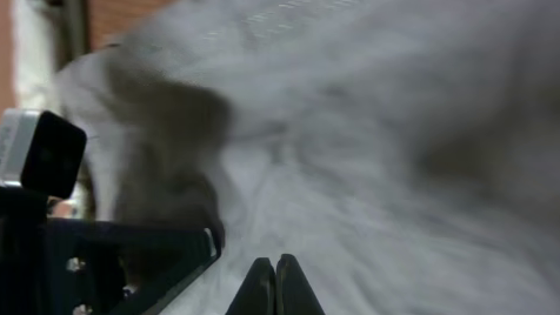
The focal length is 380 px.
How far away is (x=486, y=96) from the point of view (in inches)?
4.40

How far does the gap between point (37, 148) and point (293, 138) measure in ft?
0.444

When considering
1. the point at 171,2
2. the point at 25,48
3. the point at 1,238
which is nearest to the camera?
the point at 1,238

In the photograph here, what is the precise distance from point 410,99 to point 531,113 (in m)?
0.036

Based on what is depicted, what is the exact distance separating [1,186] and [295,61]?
0.523 feet

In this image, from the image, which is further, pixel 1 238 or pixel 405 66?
pixel 1 238

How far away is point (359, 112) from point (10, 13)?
2.531ft

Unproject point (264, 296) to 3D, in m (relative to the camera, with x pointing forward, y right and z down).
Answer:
(0.072, -0.003, 0.026)

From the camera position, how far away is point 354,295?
0.508ft

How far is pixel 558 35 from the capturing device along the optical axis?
0.097 m

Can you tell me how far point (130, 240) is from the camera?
180mm

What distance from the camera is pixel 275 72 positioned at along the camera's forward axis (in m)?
0.180

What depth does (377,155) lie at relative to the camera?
142mm

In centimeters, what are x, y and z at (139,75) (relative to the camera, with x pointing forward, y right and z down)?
(27.2, -10.1, -5.9)

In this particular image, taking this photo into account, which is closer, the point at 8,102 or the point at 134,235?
the point at 134,235

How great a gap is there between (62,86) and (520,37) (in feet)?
1.196

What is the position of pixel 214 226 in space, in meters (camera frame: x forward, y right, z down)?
(0.229, -0.039, 0.041)

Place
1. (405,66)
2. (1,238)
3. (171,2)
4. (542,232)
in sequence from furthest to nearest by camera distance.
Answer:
(171,2)
(1,238)
(405,66)
(542,232)

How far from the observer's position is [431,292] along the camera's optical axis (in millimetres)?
133

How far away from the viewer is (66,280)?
0.171m

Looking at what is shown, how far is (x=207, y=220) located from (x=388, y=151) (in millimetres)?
133

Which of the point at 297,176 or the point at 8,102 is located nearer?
the point at 297,176

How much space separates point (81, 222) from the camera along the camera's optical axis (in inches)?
7.13
